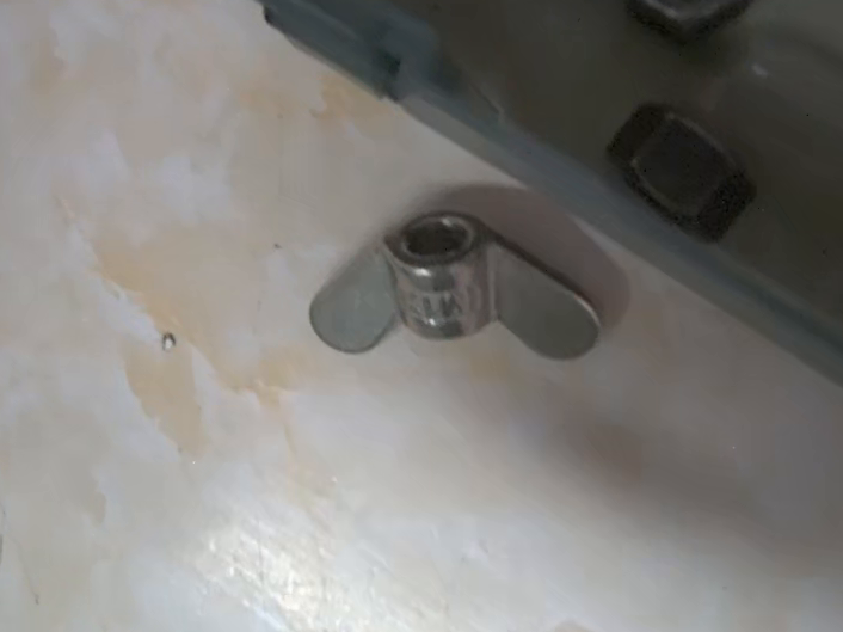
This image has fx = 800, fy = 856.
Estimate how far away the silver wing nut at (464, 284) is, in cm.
14.8
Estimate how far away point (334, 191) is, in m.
0.165
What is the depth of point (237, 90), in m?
0.171
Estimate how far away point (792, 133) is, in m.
0.139
